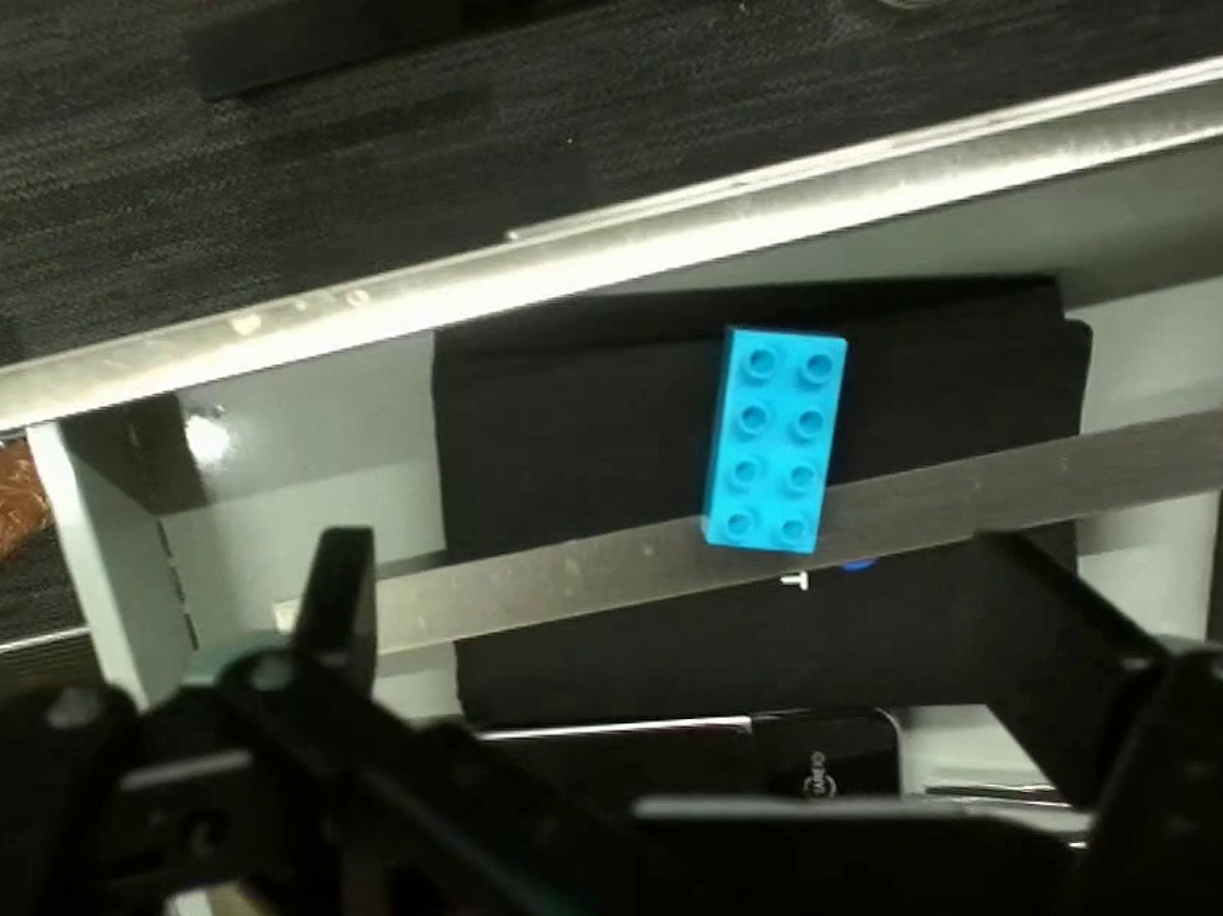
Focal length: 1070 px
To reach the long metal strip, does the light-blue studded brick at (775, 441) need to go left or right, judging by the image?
right
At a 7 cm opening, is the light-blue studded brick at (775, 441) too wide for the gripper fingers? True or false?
false
